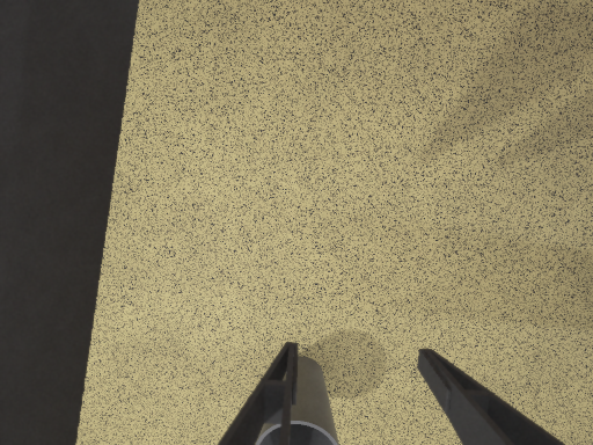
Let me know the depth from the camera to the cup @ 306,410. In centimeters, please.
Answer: 23.1 cm.
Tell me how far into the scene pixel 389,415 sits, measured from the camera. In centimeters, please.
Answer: 32.4 cm.
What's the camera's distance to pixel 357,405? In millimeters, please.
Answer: 324 mm.
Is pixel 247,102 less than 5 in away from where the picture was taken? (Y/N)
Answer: N.
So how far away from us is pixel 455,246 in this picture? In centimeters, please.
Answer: 29.4 cm.
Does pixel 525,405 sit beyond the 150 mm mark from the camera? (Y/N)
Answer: Y.
